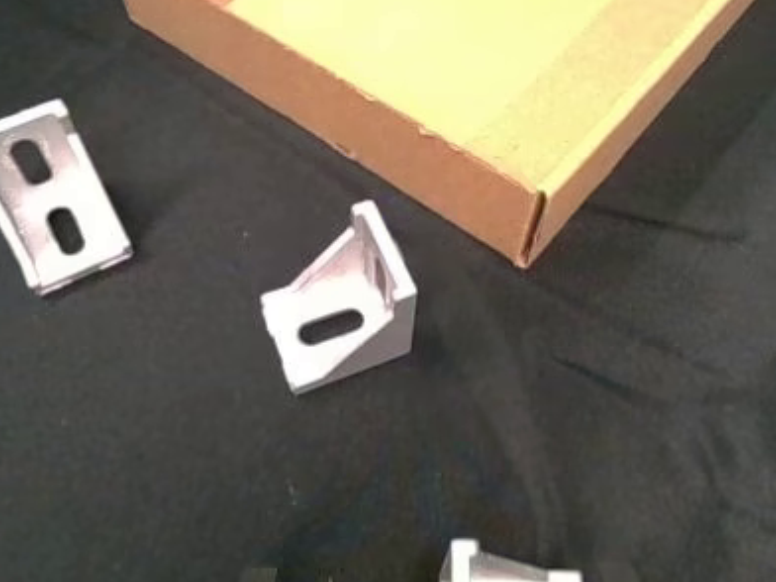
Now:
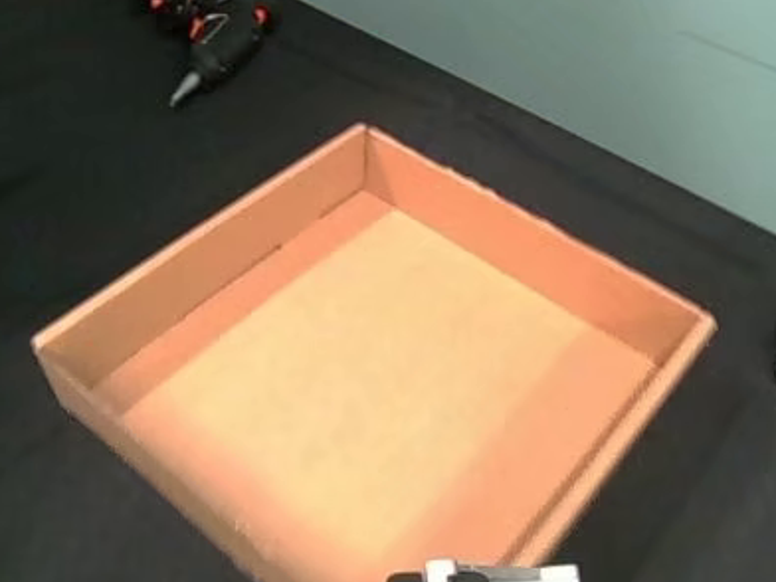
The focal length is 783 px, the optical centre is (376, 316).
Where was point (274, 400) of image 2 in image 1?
[350, 12]
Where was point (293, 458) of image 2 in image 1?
[376, 59]
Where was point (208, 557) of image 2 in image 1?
[302, 143]
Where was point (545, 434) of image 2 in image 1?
[629, 35]
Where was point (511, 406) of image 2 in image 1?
[593, 12]
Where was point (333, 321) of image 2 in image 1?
out of view
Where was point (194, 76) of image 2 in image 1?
out of view
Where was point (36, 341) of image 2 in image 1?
out of view
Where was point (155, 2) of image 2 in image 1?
out of view
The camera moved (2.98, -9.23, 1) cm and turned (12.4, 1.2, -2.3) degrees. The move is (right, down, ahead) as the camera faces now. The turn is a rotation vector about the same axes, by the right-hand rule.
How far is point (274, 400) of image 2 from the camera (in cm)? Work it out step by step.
Match in image 1: (350, 12)
Lens distortion: small
With the camera's turn undone = (350, 12) rotated by (-12.4, -1.2, 2.3) degrees = (344, 193)
Disparity in y = 193 − 400 = -207 px
Pixels from centre = 193 − 316 = -123 px
Depth = (focal length × move down − pixels from centre × move ahead) / disparity = (783 × (-9.23) − (-123) × 1) / (-207) = (-7227.09 − (-123)) / (-207) = -7104.09 / (-207) = 34.3 cm
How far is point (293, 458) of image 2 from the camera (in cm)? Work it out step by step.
Match in image 1: (376, 59)
Lens distortion: small
With the camera's turn undone = (376, 59) rotated by (-12.4, -1.2, 2.3) degrees = (366, 237)
Disparity in y = 237 − 458 = -221 px
Pixels from centre = 237 − 316 = -79 px
Depth = (focal length × move down − pixels from centre × move ahead) / disparity = (783 × (-9.23) − (-79) × 1) / (-221) = (-7227.09 − (-79)) / (-221) = -7148.09 / (-221) = 32.3 cm
